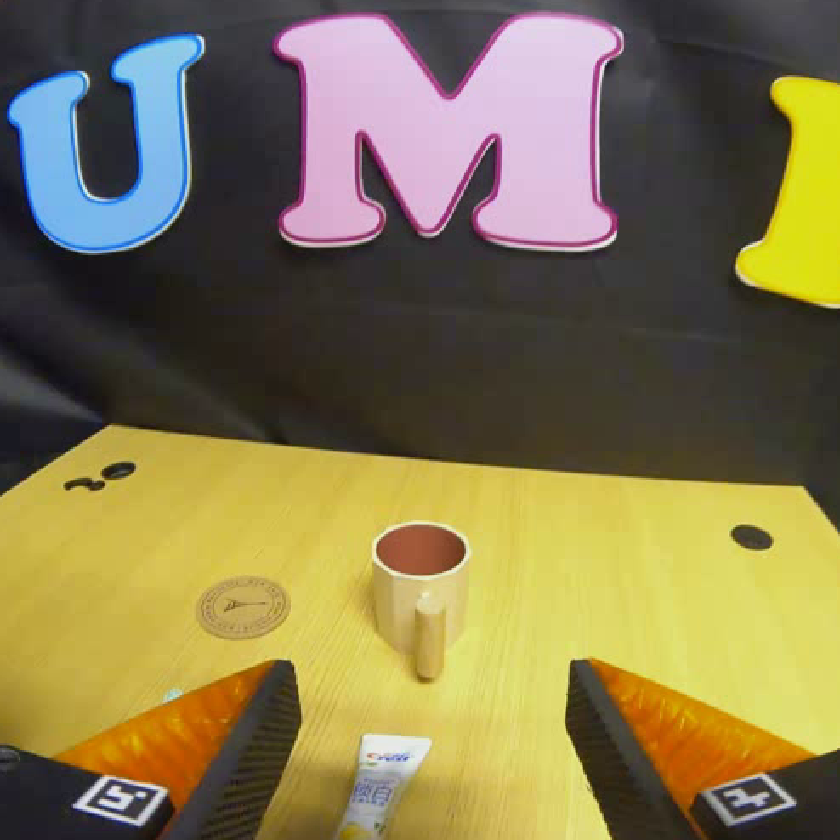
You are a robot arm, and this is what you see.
How wide is the tan cup, so I know how far to open the claw in centimeters?
The span of the tan cup from edge to edge is 7.0 cm.
How far does the round coaster at [244, 607] lie from the point of view of this shot in centimeters?
From the viewpoint of this photo, the round coaster at [244, 607] is 46.0 cm away.
Estimate how far from the lens the white toothpaste tube is. Report lengths in centimeters.
The distance between the lens and the white toothpaste tube is 28.5 cm.
